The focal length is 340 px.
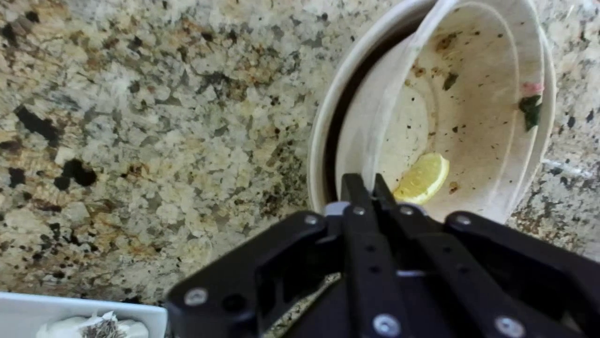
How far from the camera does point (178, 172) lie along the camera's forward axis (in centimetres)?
26.8

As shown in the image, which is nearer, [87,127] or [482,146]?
[87,127]

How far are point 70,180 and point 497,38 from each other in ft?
1.034

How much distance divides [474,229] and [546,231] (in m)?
0.332

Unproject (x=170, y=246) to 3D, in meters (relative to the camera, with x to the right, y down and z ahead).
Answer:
(-0.109, 0.063, 0.284)

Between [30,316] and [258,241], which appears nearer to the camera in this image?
[258,241]

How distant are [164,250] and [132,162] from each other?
78 millimetres

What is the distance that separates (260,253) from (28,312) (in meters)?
0.252

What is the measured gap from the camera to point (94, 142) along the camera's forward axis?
0.248 meters

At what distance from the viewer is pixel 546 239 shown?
0.376m

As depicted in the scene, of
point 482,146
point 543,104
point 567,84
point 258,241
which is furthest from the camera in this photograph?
point 567,84

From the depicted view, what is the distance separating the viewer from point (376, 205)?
0.494 feet

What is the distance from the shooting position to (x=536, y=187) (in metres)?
0.351

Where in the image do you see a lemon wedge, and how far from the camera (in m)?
(423,178), 0.263 m

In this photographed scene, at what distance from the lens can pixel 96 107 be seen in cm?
24.1

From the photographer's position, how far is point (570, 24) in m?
0.303

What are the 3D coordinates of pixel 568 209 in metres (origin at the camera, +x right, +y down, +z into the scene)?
(0.287, 0.042, 0.370)

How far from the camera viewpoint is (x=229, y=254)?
0.102m

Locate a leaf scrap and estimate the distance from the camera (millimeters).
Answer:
(531,113), 246 millimeters
